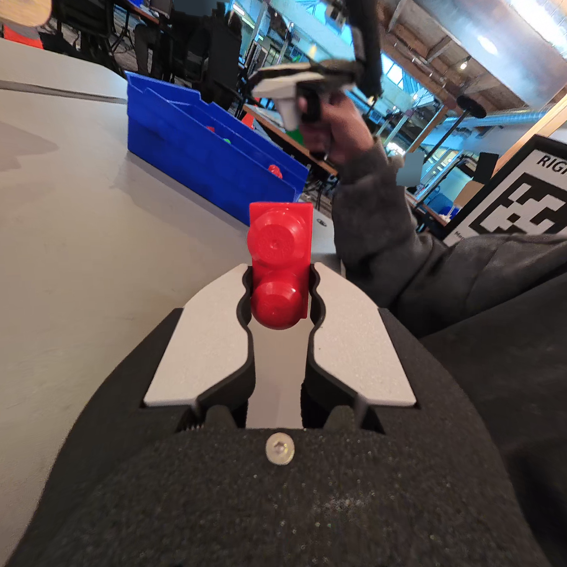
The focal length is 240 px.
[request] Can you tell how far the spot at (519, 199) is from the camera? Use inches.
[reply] Estimated at 21.9 in.
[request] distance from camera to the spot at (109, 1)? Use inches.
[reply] Maybe 81.5 in.
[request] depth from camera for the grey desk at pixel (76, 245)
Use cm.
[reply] Somewhere near 22.2 cm.
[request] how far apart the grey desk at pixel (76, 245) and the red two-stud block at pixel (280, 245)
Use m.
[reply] Close to 0.225 m.
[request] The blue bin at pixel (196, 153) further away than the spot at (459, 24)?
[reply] no
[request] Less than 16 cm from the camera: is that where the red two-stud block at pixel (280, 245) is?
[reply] yes
